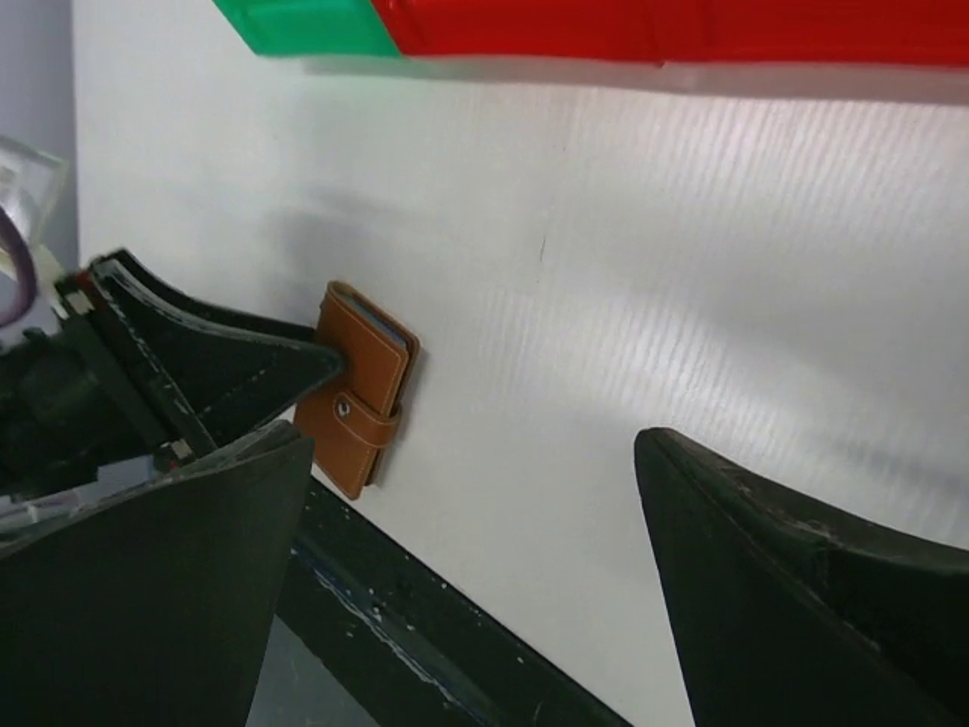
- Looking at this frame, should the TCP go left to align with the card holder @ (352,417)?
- yep
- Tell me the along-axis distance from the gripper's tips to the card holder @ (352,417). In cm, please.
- 11.3 cm
